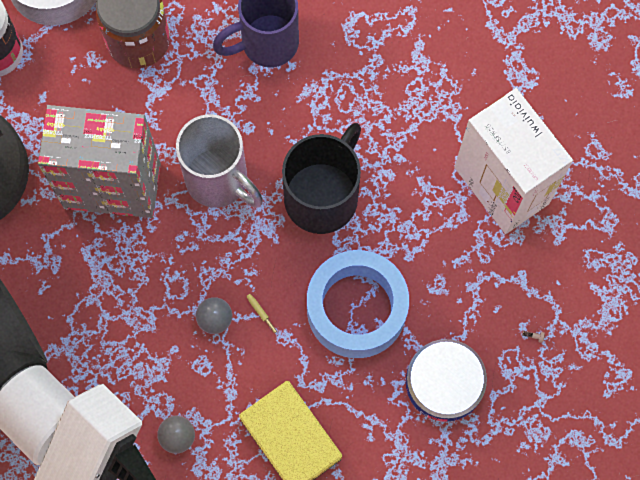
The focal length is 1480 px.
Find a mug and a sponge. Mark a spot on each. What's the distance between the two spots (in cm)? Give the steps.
Mug: pixel (322, 181), depth ~ 166.0 cm
Sponge: pixel (290, 435), depth ~ 156.4 cm
Offset across the image ~ 27.4 cm
Depth offset = 166.0 - 156.4 = 9.6 cm
Distance = sqrt(offset across the image**2 + depth offset**2) = sqrt(27.4**2 + 9.6**2) = 29.0 cm
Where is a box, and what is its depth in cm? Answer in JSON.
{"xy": [511, 160], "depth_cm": 150.2}
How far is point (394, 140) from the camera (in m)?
1.677
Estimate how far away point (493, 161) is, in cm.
152.4
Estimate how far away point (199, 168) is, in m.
1.663
